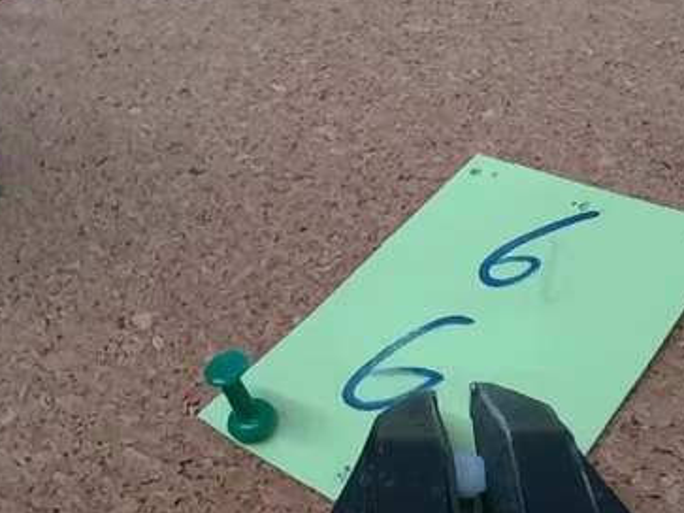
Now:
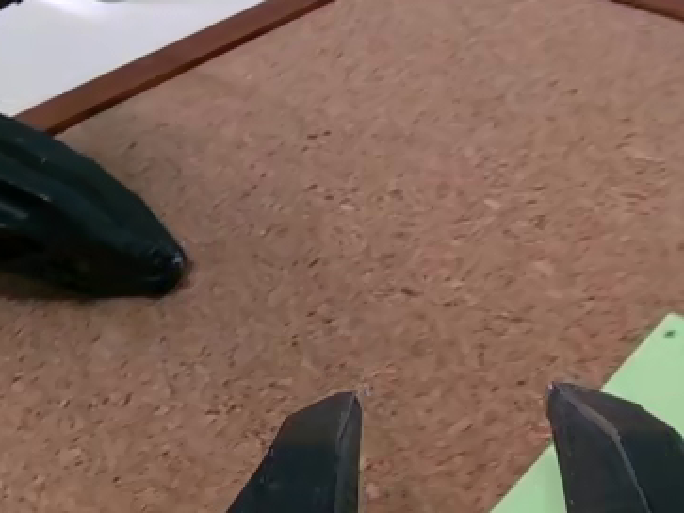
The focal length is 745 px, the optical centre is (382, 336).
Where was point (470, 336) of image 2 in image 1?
[255, 198]
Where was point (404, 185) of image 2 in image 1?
[192, 84]
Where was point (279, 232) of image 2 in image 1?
[66, 141]
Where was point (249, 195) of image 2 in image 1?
[36, 113]
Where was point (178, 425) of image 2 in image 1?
out of view
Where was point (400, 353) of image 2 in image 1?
[186, 224]
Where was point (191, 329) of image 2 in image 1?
out of view
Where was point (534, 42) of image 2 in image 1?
out of view
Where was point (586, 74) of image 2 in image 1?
out of view
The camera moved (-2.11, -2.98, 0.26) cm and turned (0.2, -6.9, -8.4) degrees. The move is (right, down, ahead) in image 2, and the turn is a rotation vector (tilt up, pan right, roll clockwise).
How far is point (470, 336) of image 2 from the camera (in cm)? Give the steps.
In image 1: (255, 198)
Lens distortion: small
Without the rotation = (255, 198) rotated by (-0.2, 6.9, 8.4) degrees = (367, 192)
Shift in y = 192 - 336 = -144 px
Pixels from centre = 192 - 336 = -144 px
Depth = (focal length * move down - pixels from centre * move ahead) / shift = (745 * (-2.98) - (-144) * 0.26) / (-144) = (-2220.1 - (-37.44)) / (-144) = -2182.66 / (-144) = 15.2 cm
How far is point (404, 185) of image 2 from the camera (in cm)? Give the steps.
In image 1: (192, 84)
Lens distortion: small
Without the rotation = (192, 84) rotated by (-0.2, 6.9, 8.4) degrees = (322, 74)
Shift in y = 74 - 185 = -111 px
Pixels from centre = 74 - 336 = -262 px
Depth = (focal length * move down - pixels from centre * move ahead) / shift = (745 * (-2.98) - (-262) * 0.26) / (-111) = (-2220.1 - (-68.12)) / (-111) = -2151.98 / (-111) = 19.4 cm
